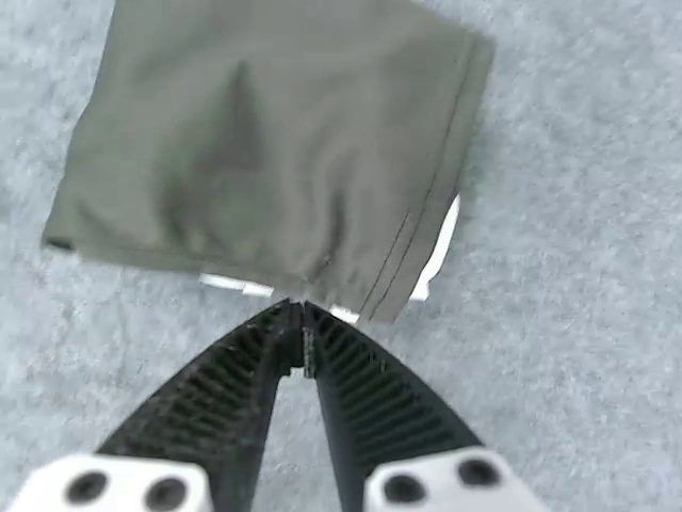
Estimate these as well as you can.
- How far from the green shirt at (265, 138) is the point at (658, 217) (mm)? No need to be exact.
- About 270 mm
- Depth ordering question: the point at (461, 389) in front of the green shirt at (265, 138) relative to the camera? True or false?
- False
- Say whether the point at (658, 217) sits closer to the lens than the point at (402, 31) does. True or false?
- False
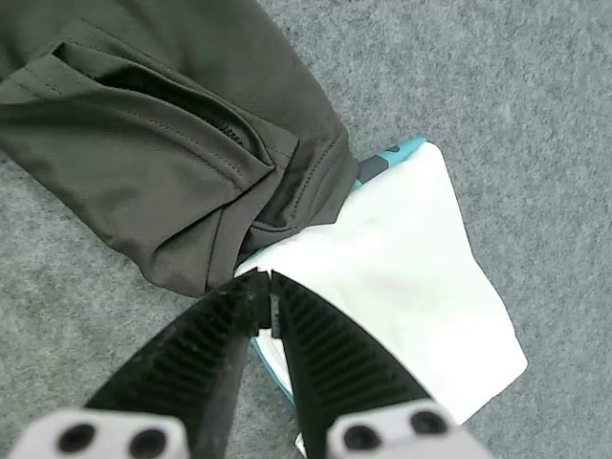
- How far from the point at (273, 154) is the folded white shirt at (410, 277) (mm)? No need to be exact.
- About 101 mm
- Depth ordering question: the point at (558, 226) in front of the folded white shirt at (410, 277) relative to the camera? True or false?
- False
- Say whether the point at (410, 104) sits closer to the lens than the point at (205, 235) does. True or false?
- False
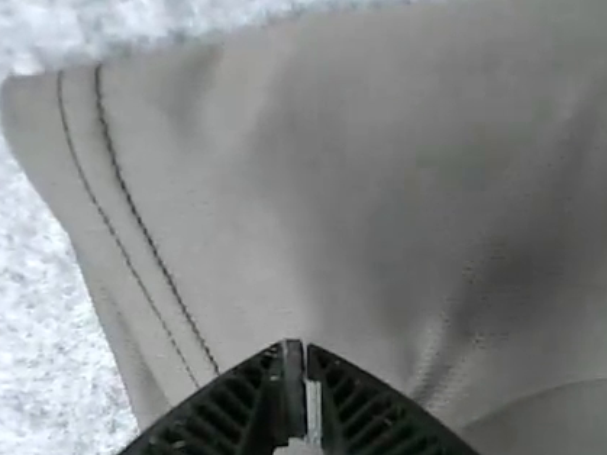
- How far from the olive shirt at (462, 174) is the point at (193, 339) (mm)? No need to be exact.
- About 68 mm
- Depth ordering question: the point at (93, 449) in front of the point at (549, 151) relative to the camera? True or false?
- False
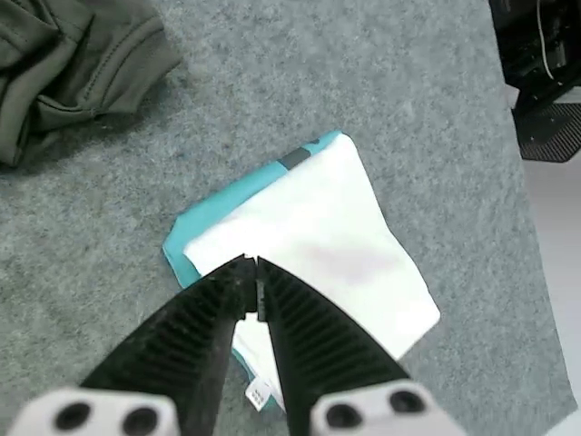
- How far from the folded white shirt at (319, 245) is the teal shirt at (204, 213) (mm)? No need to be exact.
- About 76 mm
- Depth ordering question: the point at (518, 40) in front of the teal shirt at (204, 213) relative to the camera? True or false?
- False
